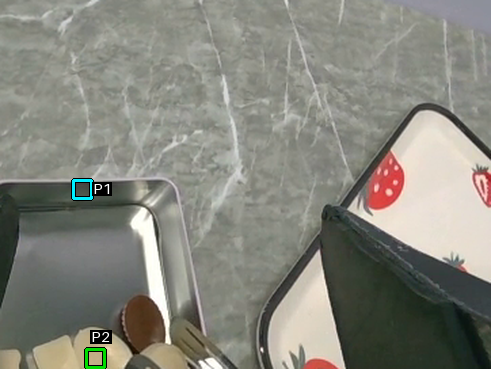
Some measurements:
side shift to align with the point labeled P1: 6.1 cm to the left
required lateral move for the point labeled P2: left
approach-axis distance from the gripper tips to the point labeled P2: 1.8 cm
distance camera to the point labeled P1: 33.0 cm
